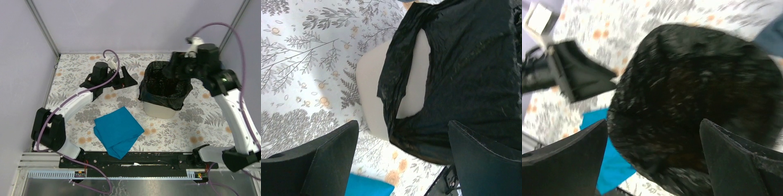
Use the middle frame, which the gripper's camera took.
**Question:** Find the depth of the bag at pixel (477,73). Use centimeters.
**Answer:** ~14.8 cm

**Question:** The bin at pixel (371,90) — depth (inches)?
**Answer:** ~11.7 in

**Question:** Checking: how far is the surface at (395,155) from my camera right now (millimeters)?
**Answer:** ~390 mm

